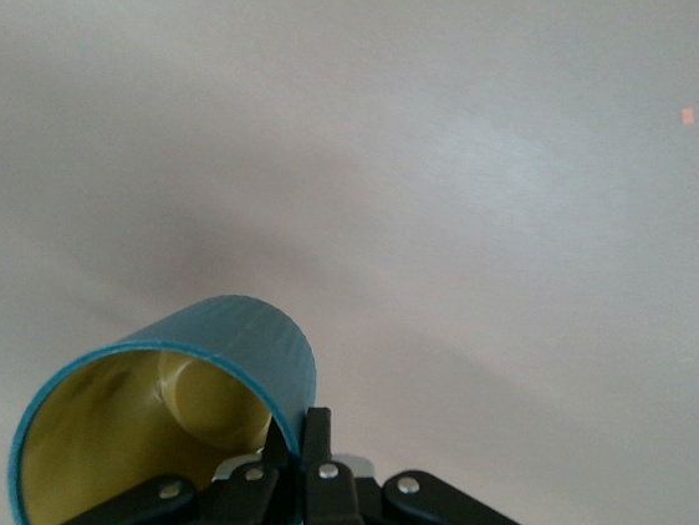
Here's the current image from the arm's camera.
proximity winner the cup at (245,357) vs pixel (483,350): The cup at (245,357)
